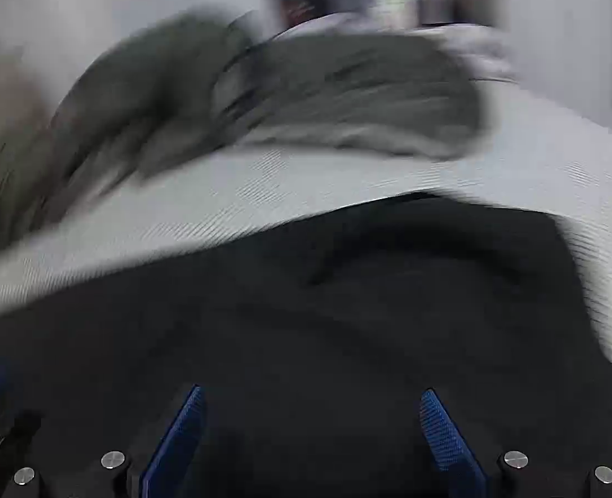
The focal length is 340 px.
How far is pixel x=298, y=231 from me, looking through this camera, in inches? Format: JSON
=> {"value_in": 11.7}
Work out how far pixel x=153, y=117 is from the camera's viewpoint. (Unit: inches) Format: JSON
=> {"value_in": 25.3}
Which of pixel x=481, y=461 and pixel x=335, y=148 is the camera farther from? Format: JSON
=> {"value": "pixel x=335, y=148"}
I want to know how far pixel x=75, y=399 is from the camera. (Unit: inches) Format: JSON
=> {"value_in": 8.1}
Determine the distance from pixel x=75, y=399 to pixel x=335, y=148. (Unit: inches) Format: JSON
=> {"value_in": 18.8}
How far off is pixel x=98, y=228 from whoever took this picture, in inches? Format: JSON
=> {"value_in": 20.7}
what depth is pixel x=176, y=206 at
(Unit: inches) Format: JSON
=> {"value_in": 20.2}
